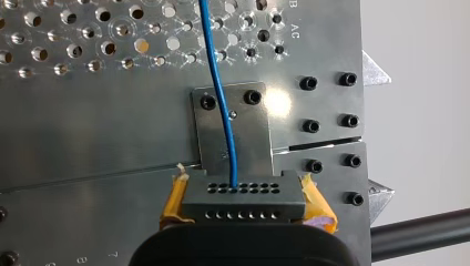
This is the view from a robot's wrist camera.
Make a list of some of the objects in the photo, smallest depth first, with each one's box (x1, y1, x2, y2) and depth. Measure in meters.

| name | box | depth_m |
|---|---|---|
| black socket head bolt | [0, 206, 8, 223] | 0.210 |
| black socket head bolt | [201, 95, 216, 111] | 0.220 |
| black socket head bolt | [244, 90, 262, 105] | 0.224 |
| metal bracket plate | [192, 83, 273, 175] | 0.227 |
| black socket head bolt | [339, 73, 357, 86] | 0.235 |
| black socket head bolt | [299, 76, 318, 91] | 0.236 |
| black socket head bolt | [303, 120, 320, 133] | 0.236 |
| black socket head bolt | [345, 154, 361, 168] | 0.245 |
| black socket head bolt | [307, 160, 323, 174] | 0.245 |
| black socket head bolt | [341, 114, 359, 129] | 0.246 |
| black socket head bolt | [346, 192, 365, 206] | 0.252 |
| black tube | [371, 208, 470, 262] | 0.304 |

